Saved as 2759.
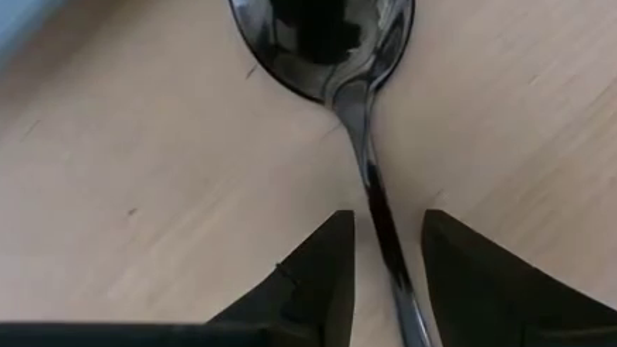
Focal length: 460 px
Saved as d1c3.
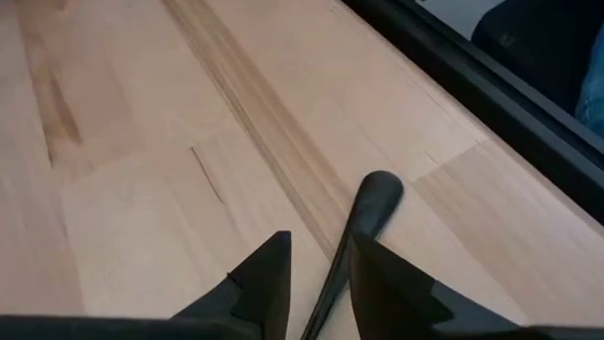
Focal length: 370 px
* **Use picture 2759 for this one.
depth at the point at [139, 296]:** 12.5 cm
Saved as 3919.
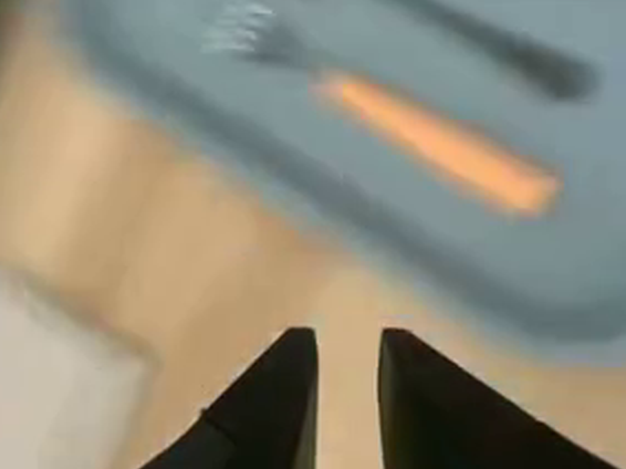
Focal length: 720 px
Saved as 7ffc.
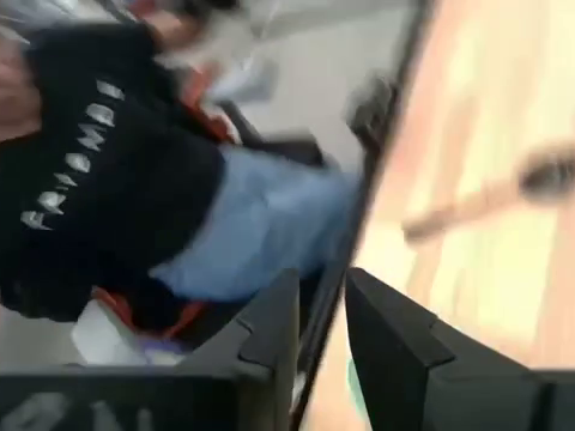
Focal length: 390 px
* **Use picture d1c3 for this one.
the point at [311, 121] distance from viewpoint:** 19.0 cm
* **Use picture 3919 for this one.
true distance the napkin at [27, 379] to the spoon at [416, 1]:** 28.5 cm
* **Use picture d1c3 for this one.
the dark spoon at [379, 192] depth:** 16.1 cm
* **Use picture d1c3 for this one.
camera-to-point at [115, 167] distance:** 18.5 cm
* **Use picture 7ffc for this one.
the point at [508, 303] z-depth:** 32.8 cm
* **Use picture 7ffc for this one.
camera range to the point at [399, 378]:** 6.6 cm
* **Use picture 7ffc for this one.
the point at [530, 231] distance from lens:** 34.0 cm
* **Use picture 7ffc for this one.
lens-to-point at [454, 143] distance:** 43.1 cm
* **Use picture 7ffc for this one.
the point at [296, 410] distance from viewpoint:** 39.6 cm
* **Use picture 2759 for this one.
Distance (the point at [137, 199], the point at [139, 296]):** 2.7 cm
